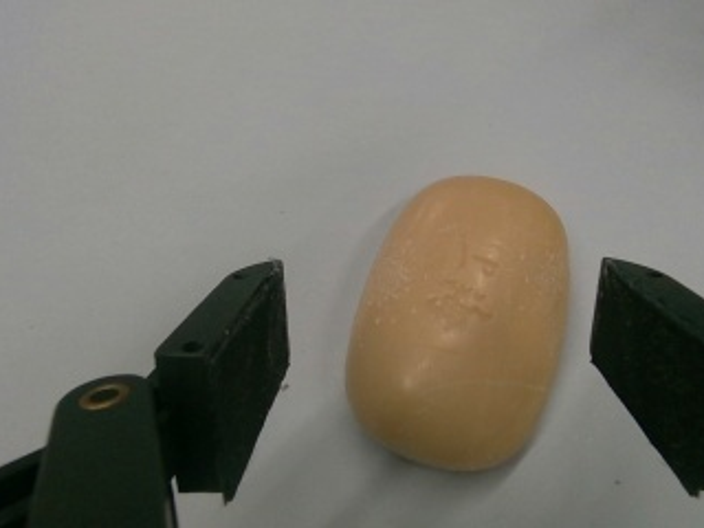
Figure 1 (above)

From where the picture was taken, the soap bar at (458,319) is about one hundred twenty-five millimetres away.
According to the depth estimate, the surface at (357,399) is one hundred twenty-eight millimetres from the camera.
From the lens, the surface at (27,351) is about one hundred sixty-three millimetres away.
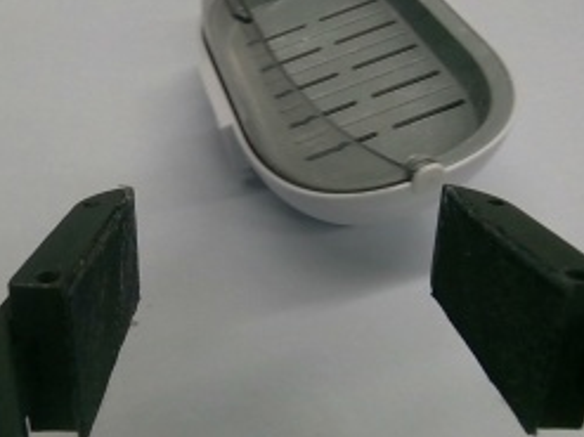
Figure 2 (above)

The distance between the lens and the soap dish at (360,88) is one hundred eighty-eight millimetres.
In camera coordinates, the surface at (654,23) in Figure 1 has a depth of two hundred eighteen millimetres.
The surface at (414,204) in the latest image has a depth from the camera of one hundred fifty-eight millimetres.
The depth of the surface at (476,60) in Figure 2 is one hundred seventy-three millimetres.
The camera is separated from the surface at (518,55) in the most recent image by two hundred seventy-six millimetres.
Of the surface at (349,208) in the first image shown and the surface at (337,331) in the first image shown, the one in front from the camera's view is the surface at (337,331) in the first image shown.
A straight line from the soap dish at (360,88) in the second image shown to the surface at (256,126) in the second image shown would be forty-two millimetres long.
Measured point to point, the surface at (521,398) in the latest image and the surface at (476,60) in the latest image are one hundred twenty-three millimetres apart.
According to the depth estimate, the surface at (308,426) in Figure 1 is one hundred forty millimetres from the camera.
